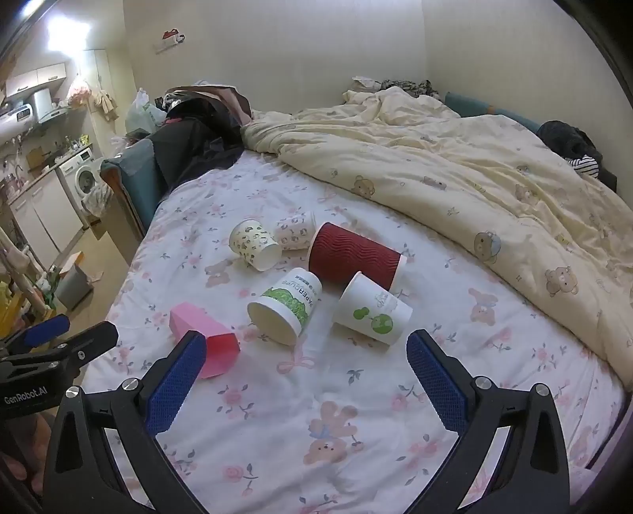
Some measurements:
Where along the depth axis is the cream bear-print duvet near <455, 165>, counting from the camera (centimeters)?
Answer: 49
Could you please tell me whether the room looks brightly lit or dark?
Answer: Brightly lit
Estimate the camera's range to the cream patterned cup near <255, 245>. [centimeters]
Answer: 37
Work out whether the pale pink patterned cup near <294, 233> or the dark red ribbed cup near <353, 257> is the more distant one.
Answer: pale pink patterned cup
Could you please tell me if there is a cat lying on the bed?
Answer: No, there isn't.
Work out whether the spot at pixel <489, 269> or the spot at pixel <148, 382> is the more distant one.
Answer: spot at pixel <489, 269>
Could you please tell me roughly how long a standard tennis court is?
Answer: About 24 metres (78 feet)
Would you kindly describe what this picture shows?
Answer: Several disposable-style cups lie on a floral bedsheet beside a rumpled cream duvet, with black gripper jaws with blue pads in front and a kitchen area in the background.
